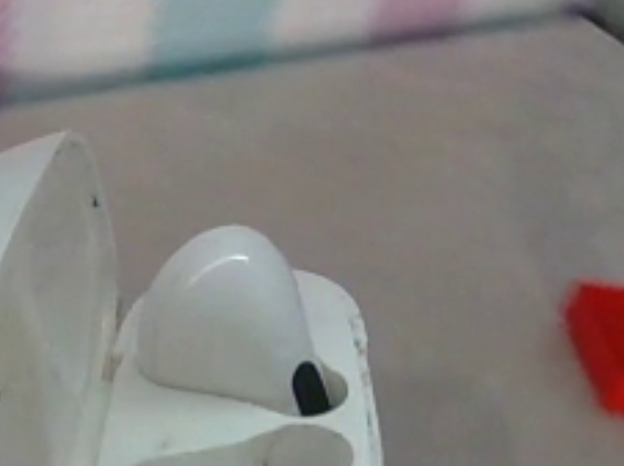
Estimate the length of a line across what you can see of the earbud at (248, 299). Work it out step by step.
True span ≈ 1.2 cm
Opposite edges: (227, 394), (262, 238)
Span in pixels = sqrt((262 - 227)^2 + (394 - 238)^2) = 160 px
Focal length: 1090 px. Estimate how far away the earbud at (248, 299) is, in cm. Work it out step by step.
Distance = focal length * true span / span in pixels = 1090 * 1.2 / 160 = 8.2 cm
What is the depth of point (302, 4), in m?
0.680
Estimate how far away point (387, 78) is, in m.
0.677
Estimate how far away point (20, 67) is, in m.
0.584
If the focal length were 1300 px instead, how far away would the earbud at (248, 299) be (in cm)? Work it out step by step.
Distance = focal length * true span / span in pixels = 1300 * 1.2 / 160 = 9.8 cm
